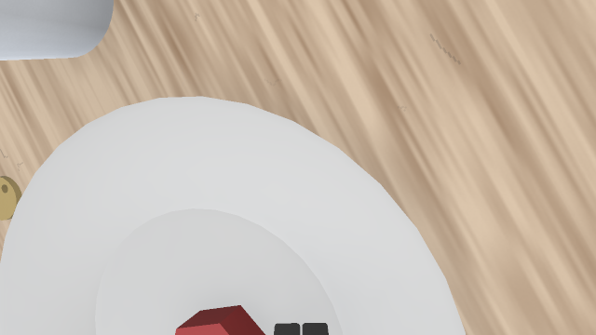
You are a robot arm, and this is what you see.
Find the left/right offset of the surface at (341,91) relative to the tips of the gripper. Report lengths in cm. right 1.4 centimetres
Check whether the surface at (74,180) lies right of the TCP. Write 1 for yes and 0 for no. 0
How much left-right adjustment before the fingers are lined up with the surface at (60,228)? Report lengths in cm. left 10.0 centimetres
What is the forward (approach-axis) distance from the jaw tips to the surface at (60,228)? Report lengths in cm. 3.9 centimetres
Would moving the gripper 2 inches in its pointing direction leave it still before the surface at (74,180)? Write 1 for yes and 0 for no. 0
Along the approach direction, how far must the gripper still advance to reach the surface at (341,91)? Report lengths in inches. 0.6 inches
